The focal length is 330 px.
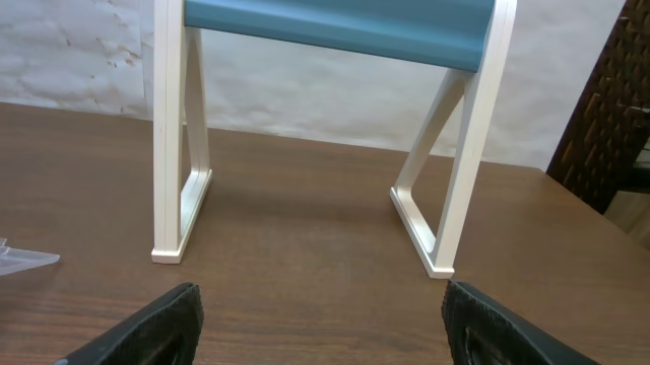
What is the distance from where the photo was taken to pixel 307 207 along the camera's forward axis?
1.460ft

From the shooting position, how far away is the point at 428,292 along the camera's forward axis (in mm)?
346

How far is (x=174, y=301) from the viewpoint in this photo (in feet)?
0.29

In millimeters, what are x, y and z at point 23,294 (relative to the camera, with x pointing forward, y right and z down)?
(270, -244, 89)

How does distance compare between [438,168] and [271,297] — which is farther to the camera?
[438,168]

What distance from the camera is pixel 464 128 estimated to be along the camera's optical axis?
12.69 inches

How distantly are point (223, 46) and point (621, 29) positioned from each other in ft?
2.40

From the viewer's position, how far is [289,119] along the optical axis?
62.1 centimetres

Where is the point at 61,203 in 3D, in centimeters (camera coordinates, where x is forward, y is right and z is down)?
(37.0, -29.3, 2.0)

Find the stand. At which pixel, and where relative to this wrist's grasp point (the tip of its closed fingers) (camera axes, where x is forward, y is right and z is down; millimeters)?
(335, 20), offset (180, 10, -169)

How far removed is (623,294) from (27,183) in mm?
719

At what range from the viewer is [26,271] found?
0.947ft

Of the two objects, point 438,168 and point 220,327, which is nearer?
point 220,327

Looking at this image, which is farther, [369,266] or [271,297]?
[369,266]

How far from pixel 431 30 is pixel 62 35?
567 mm

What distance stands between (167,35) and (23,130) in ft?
1.30

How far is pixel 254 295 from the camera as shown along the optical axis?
0.31 m

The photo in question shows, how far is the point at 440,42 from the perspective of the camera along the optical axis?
294 mm
